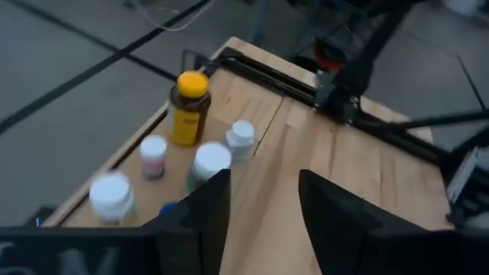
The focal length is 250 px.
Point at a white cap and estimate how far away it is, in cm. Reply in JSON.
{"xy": [212, 155], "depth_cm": 34.5}
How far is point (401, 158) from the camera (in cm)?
71.4
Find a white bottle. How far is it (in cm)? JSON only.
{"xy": [111, 195], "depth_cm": 29.7}
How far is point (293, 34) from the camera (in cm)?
266.2
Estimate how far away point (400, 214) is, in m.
0.58
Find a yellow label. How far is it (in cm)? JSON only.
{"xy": [186, 118], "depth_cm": 42.1}
